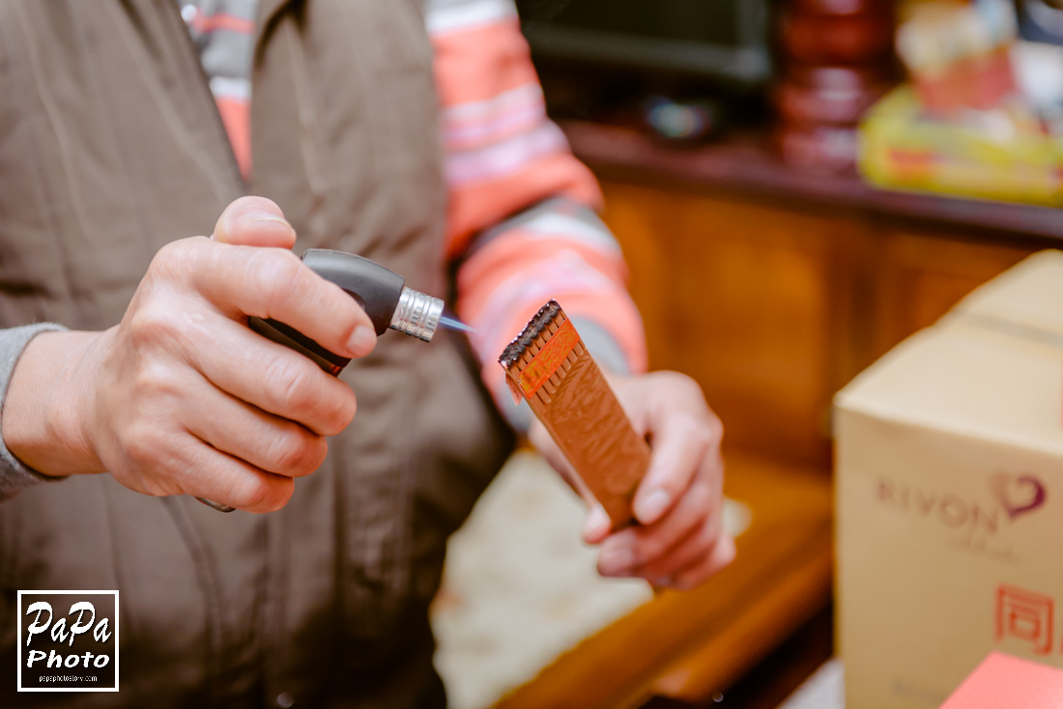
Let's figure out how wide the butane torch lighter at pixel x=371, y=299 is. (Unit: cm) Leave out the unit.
3.7
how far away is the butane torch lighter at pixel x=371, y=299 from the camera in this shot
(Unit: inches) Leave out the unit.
20.0
